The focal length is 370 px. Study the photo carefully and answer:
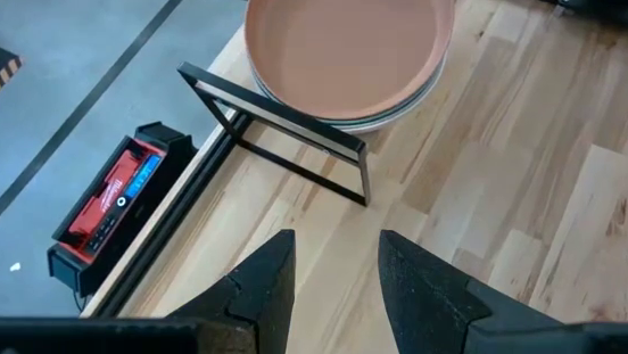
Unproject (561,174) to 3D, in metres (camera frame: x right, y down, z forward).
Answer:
(0.299, -0.003, 0.447)

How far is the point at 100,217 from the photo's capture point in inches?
39.99

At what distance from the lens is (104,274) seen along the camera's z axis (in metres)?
1.018

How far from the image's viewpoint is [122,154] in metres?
1.048

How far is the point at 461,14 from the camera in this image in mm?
564

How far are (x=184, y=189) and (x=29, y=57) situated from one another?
204.3 cm

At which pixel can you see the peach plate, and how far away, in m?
[346, 36], 0.351 m

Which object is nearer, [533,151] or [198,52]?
[533,151]

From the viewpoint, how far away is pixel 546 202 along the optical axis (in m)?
0.436

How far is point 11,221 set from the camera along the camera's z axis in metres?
1.521

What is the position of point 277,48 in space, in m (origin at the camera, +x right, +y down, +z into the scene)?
(-0.036, -0.125, 0.360)

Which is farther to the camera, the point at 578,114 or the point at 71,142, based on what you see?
the point at 71,142

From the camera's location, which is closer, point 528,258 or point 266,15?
point 266,15

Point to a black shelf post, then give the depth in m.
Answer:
(284, 158), 0.507 m

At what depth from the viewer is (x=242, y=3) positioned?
183.6 cm

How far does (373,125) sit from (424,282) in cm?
25.4

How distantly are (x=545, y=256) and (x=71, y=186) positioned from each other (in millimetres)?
1727

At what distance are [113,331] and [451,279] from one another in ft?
0.202

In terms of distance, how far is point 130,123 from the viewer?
5.370 ft
